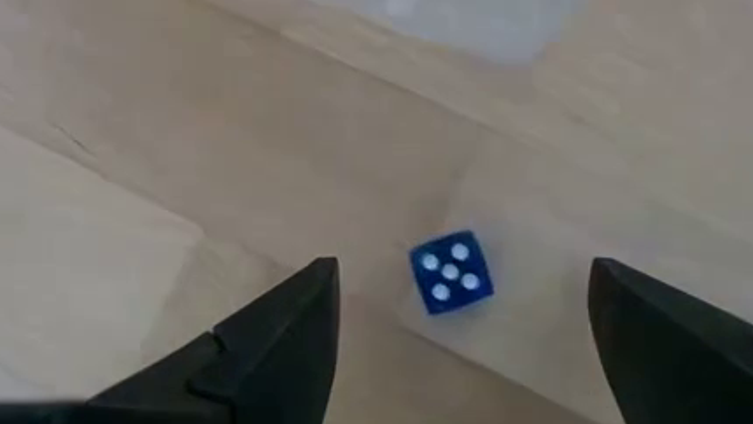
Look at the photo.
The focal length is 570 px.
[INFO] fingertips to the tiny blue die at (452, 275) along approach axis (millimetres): 5
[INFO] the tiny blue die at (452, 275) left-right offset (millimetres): left 3
